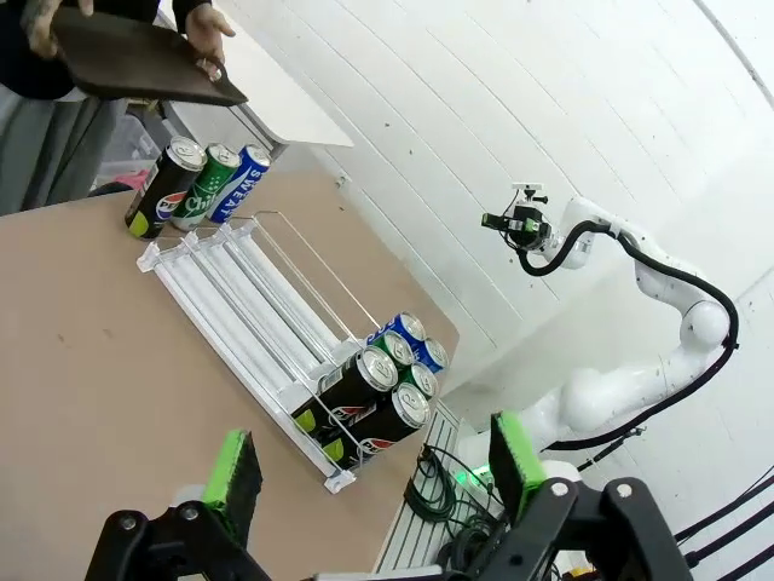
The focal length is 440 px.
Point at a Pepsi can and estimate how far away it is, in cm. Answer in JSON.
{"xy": [431, 354], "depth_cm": 60.8}
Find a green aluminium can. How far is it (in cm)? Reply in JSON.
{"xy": [221, 166], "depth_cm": 53.0}
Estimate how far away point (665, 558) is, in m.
0.069
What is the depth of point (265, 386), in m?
0.524
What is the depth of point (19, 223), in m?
0.370
